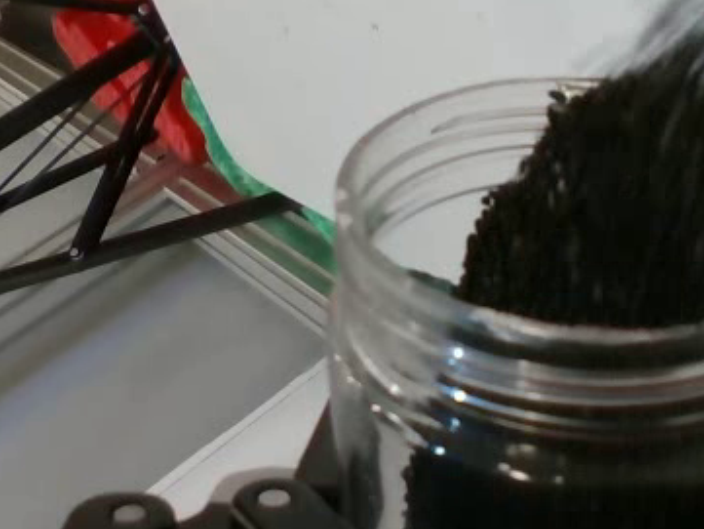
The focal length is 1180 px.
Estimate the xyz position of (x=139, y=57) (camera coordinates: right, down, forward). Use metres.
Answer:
(-0.168, -0.164, 0.921)

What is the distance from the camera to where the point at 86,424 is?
3.282ft

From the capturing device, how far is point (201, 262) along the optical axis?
1135 millimetres

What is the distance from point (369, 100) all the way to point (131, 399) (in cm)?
51.6

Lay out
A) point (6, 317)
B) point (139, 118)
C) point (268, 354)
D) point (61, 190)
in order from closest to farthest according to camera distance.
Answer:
1. point (139, 118)
2. point (268, 354)
3. point (6, 317)
4. point (61, 190)

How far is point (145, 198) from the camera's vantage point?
3.743 ft

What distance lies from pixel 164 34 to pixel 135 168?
295 mm

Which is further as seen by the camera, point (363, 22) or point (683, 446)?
point (363, 22)

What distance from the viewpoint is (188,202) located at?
1098mm

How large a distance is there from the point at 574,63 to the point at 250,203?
42.7cm

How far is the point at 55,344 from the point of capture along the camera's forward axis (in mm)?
1101

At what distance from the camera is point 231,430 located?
935mm

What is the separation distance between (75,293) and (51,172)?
125 mm

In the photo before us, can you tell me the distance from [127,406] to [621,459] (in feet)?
2.984

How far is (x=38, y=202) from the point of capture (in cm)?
127.1

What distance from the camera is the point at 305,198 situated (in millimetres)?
737

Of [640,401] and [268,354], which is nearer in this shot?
[640,401]

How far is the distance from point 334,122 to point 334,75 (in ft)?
0.136

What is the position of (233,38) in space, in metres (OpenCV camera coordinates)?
(-0.068, -0.130, 0.672)

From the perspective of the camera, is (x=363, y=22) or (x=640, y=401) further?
(x=363, y=22)

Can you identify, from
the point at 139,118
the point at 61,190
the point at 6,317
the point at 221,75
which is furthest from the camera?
the point at 61,190

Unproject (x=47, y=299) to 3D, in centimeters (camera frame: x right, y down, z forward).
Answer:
(-28.6, 3.3, 110.2)

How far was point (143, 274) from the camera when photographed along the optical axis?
114.7 centimetres
